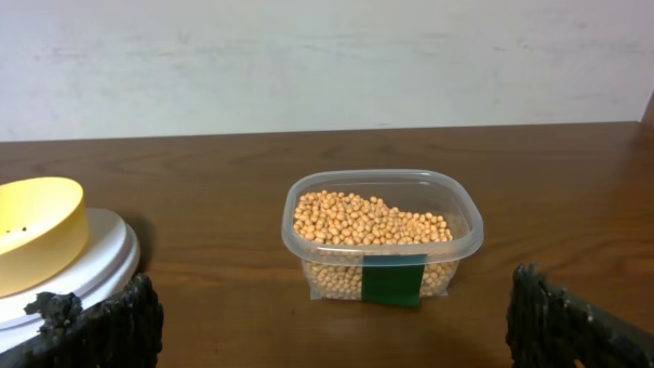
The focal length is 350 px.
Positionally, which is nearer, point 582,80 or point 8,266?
point 8,266

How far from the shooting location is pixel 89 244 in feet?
1.007

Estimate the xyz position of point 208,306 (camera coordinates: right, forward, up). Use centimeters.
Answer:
(-10.3, 30.1, -10.6)

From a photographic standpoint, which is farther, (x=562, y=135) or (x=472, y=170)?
(x=562, y=135)

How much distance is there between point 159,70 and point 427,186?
456 mm

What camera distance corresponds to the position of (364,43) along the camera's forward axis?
1.742ft

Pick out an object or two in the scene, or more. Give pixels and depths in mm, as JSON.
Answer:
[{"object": "green label", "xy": [394, 284], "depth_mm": 269}]

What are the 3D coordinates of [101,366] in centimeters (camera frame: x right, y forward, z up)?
(-4.8, 7.4, -3.9)

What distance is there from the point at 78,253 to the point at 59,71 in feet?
1.339

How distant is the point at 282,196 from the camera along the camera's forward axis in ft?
1.460

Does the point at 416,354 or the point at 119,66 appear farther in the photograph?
the point at 119,66

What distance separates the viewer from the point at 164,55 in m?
0.536

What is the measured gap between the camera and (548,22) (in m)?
0.519

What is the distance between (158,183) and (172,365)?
0.291m

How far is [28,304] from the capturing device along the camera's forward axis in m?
0.257

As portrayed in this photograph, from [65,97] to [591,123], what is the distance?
2.920 feet

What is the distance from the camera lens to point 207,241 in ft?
1.233

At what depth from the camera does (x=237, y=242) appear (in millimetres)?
372
